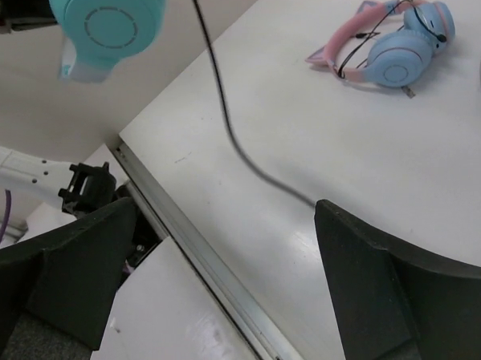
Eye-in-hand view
the teal headphones offset from gripper (L/R) ... Left by 3.0 inches.
fingers to the teal headphones forward along the approach axis ... 4.8 inches.
